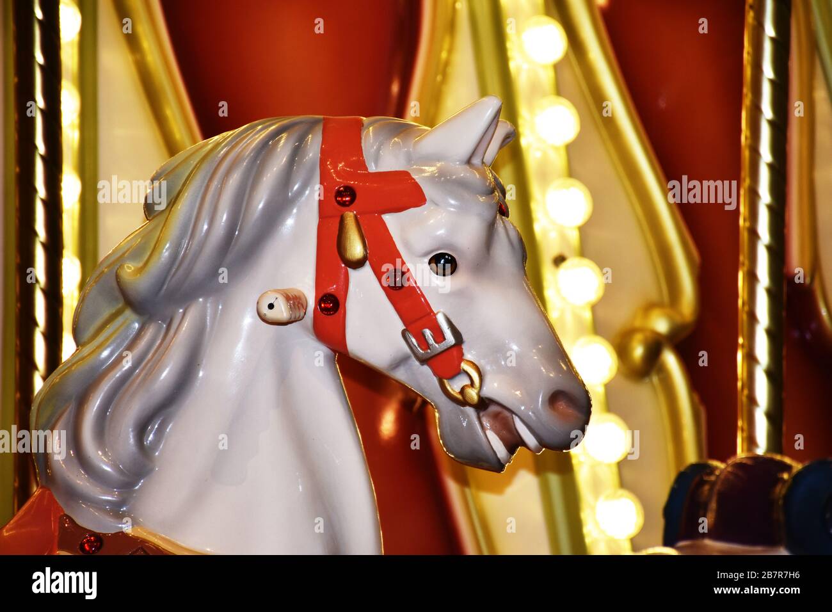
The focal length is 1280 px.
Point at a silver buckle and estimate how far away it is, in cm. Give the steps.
Position in the image: (431, 340)
Edge pixels: (410, 351), (457, 329)
Size in pixels = sqrt((457 - 410)^2 + (351 - 329)^2) = 52 px
Physical size: about 5.0 cm
Depth = focal length * physical size / size in pixels = 1280 * 5.0 / 52 = 123.1 cm
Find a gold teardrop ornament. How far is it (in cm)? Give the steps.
Position in the image: (351, 241)
Edge pixels: (347, 212), (355, 269)
Size in pixels = sqrt((355 - 347)^2 + (269 - 212)^2) = 58 px
Physical size: about 5.6 cm
Depth = focal length * physical size / size in pixels = 1280 * 5.6 / 58 = 123.6 cm
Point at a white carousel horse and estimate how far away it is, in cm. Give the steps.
Position in the image: (269, 388)
Edge pixels: (41, 471), (515, 230)
Size in pixels = sqrt((515 - 41)^2 + (471 - 230)^2) = 532 px
Physical size: about 51.8 cm
Depth = focal length * physical size / size in pixels = 1280 * 51.8 / 532 = 124.6 cm
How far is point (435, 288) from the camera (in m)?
1.248
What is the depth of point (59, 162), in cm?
181.3
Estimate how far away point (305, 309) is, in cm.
124.5
